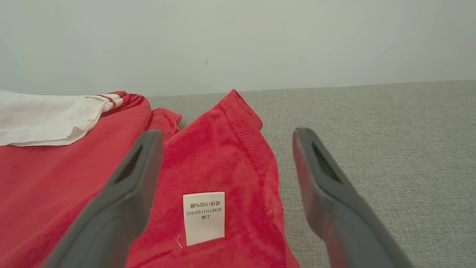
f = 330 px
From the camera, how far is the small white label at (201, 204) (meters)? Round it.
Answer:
Maybe 0.21 m.
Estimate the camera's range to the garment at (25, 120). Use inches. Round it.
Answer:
Maybe 13 in.
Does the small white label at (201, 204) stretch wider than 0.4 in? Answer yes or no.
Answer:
Yes.
